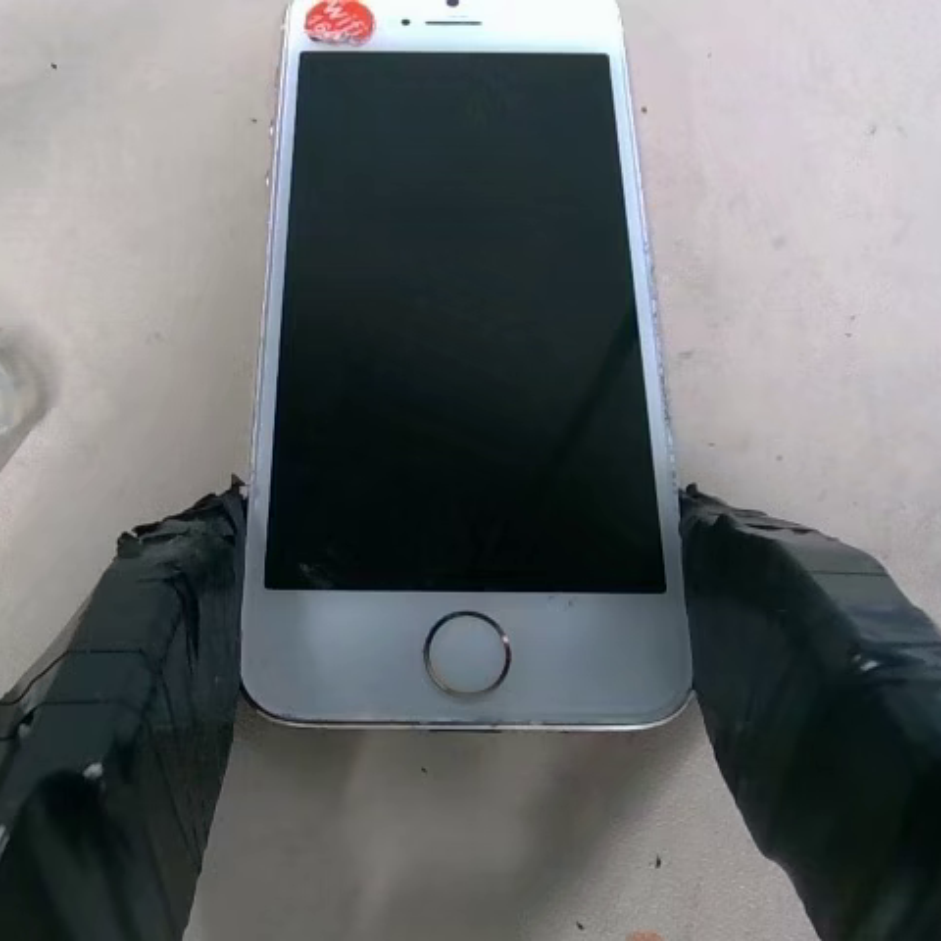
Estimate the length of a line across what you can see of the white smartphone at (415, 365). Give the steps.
Physical size ≈ 5.4 cm
Opposite edges: (259, 365), (659, 365)
Size in pixels = 659 - 259 = 400 px
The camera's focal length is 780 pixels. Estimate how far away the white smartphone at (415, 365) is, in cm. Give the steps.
Depth = focal length × physical size / size in pixels = 780 × 5.4 / 400 = 10.5 cm
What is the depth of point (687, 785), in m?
0.09
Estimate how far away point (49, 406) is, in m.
0.11
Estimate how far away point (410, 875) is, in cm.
8.6
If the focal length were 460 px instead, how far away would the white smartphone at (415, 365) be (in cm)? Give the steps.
Depth = focal length × physical size / size in pixels = 460 × 5.4 / 400 = 6.2 cm
